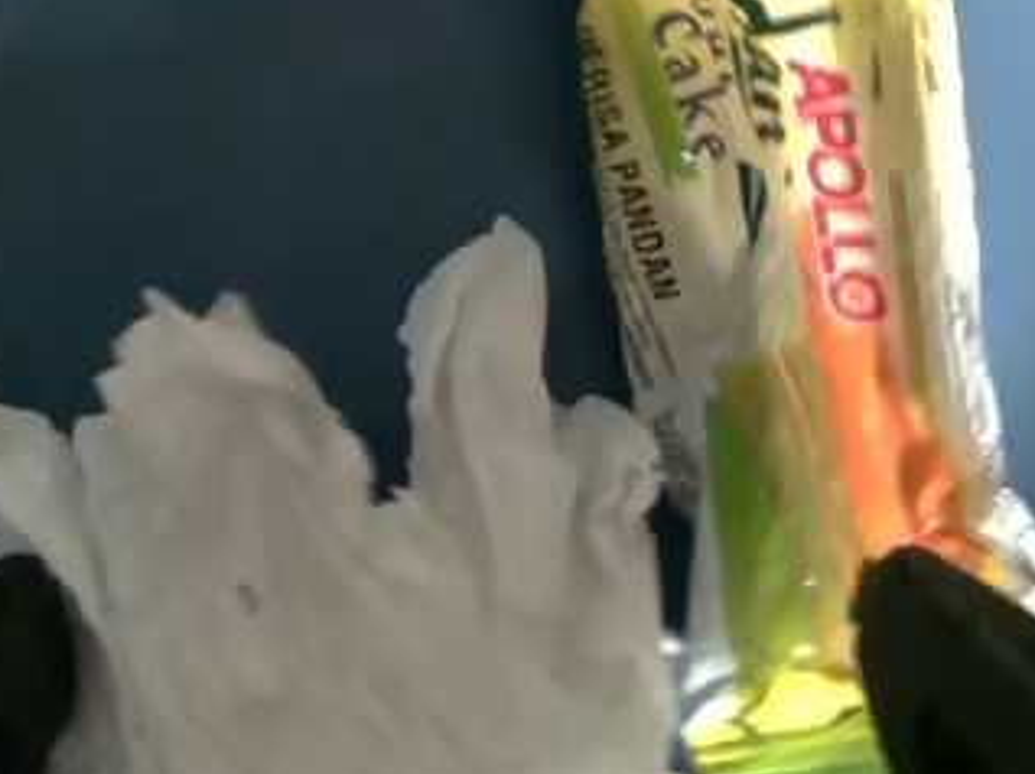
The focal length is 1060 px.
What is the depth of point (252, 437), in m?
0.097
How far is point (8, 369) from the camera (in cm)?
11.7
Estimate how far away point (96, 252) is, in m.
0.120
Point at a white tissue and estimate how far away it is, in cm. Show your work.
Pixel: (369, 661)
Endpoints: (73, 600), (642, 511)
Size in pixels = √((642 - 73)² + (600 - 511)²) = 576 px
Real size ≈ 5.3 cm
Distance = focal length · real size / size in pixels = 1060 · 5.3 / 576 = 9.8 cm
